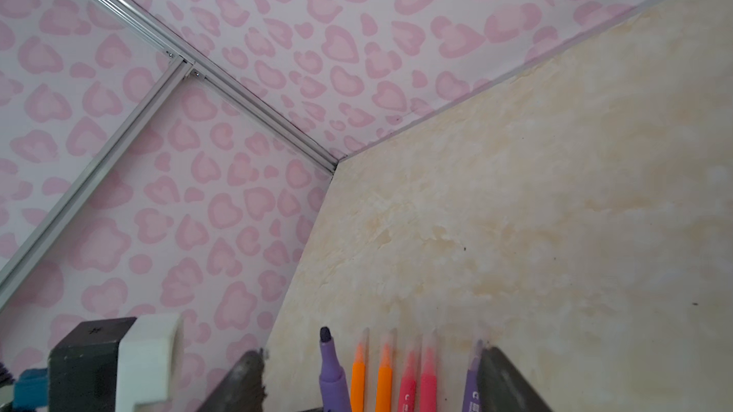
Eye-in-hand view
(1) depth relative to the camera, the purple pen seen at (335, 393) vs the orange pen seen at (359, 368): farther or closer?
A) farther B) closer
Solution: B
(2) If the gripper moves 20 cm straight forward, do its fingertips undershoot the position level with the pink-red pen seen at (407, 389)?
A) Yes B) No
Solution: B
(3) is the purple pen seen at (335, 393) to the right of the robot's gripper?
A) No B) Yes
Solution: A
(4) are your jaws left of the pink-red pen seen at (407, 389)?
A) No B) Yes
Solution: B
